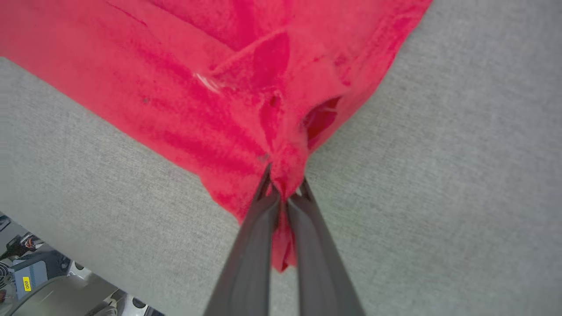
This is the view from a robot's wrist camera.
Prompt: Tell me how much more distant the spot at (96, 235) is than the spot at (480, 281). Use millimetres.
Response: 34

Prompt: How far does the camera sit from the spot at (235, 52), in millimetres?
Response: 127

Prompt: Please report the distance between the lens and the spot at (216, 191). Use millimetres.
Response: 132

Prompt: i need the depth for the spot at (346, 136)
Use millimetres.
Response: 127

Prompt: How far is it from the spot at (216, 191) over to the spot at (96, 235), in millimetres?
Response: 115

